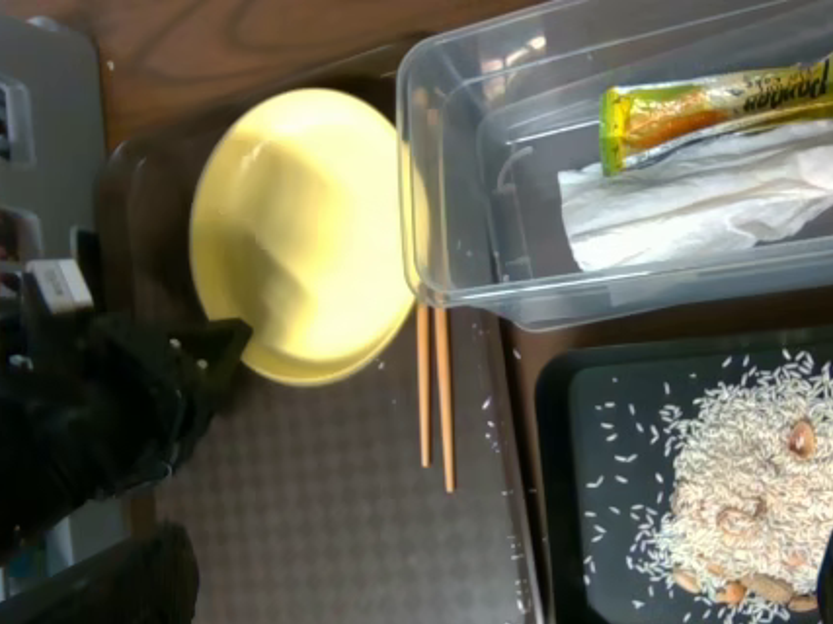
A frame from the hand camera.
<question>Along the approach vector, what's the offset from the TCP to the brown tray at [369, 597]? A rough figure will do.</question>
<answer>23 cm</answer>
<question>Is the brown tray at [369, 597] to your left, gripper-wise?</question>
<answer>yep</answer>
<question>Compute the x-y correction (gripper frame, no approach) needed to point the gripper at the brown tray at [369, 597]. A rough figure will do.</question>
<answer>left 8 cm, down 24 cm</answer>
